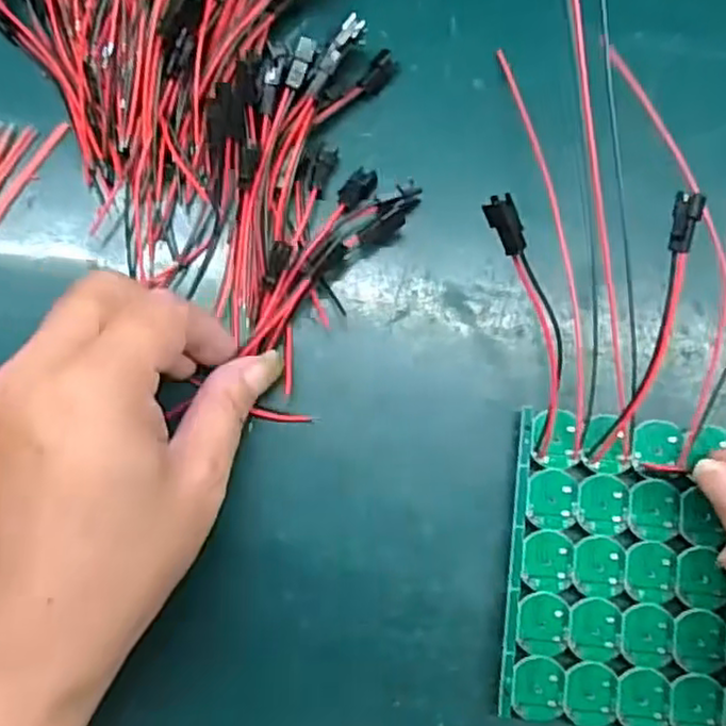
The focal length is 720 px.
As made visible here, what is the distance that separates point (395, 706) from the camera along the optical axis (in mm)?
262

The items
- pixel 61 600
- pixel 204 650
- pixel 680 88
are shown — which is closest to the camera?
pixel 61 600

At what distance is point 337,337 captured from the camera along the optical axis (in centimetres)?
28.1

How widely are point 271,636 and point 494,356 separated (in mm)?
133

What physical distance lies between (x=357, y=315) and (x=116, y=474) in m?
0.116

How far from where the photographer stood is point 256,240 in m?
0.278

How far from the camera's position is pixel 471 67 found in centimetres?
29.4

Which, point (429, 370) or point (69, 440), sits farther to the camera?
point (429, 370)

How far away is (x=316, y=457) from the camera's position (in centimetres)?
27.7

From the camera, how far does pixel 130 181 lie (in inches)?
10.91

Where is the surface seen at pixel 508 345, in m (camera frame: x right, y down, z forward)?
(0.056, -0.007, 0.276)

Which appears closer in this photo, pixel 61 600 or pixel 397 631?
pixel 61 600

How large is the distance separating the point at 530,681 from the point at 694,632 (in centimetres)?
6.1

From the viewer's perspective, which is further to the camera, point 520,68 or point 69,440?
point 520,68

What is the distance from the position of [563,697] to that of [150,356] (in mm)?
183

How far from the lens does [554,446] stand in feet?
0.869

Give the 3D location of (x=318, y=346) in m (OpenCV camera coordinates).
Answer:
(-0.017, -0.006, 0.281)

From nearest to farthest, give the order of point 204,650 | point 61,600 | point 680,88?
point 61,600
point 204,650
point 680,88

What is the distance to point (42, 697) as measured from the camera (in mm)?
197

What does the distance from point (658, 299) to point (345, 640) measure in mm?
175

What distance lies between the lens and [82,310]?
8.76 inches

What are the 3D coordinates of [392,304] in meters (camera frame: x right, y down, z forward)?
(0.011, -0.023, 0.282)

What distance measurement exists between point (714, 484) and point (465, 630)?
10.2cm
